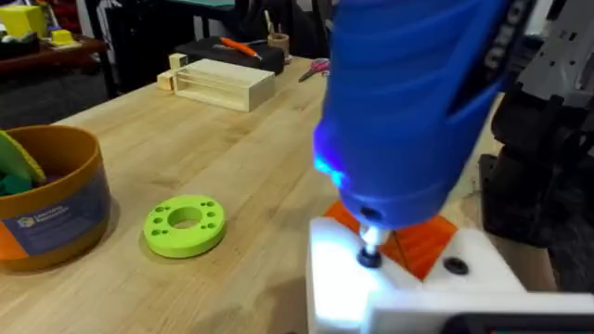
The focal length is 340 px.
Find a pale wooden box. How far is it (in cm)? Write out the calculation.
Location: (223, 83)
Edges: (173, 75), (273, 95)
Size in pixels = √((273 - 173)² + (95 - 75)²) = 102 px
True size ≈ 21.6 cm
Distance from the camera = focal length × true size / size in pixels = 340 × 21.6 / 102 = 72.0 cm
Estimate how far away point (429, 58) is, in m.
0.088
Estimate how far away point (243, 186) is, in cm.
46.5
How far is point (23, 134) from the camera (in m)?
0.371
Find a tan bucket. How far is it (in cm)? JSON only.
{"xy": [56, 209], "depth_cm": 30.3}
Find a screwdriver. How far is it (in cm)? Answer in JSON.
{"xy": [408, 102], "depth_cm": 9.4}
